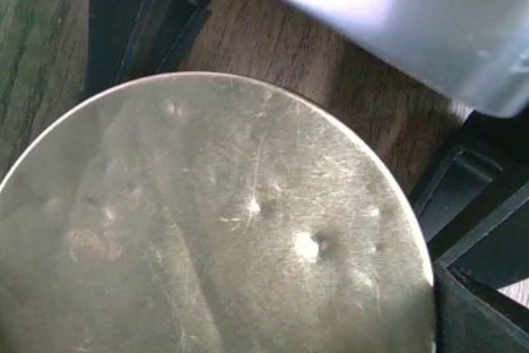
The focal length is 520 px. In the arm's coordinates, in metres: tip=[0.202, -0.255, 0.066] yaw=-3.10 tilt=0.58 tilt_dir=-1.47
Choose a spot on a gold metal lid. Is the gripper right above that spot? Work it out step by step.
Gold metal lid: pixel (199, 254)
Spot straight below the gripper: (198, 301)
Offset right in the picture ≈ 0.001 m
Offset up in the picture ≈ 0.009 m
Picture right, in the arm's axes = (cos(yaw), sin(yaw)) = (cos(-3.10), sin(-3.10)) = (-0.999, -0.042)
Picture up, in the arm's axes = (-sin(yaw), cos(yaw)) = (0.042, -0.999)
Move = offset right × picture right + offset up × picture up = 0.001 × (-0.999, -0.042) + 0.009 × (0.042, -0.999) = (-0.001, -0.009) m
Target = tip + move = (0.202, -0.255) + (-0.001, -0.009) = (0.201, -0.264) m
Length of the move = √((-0.001)² + (-0.009)²) = 0.009 m
Lined up (within 0.02 m)? 0.009 < 0.02, so yes
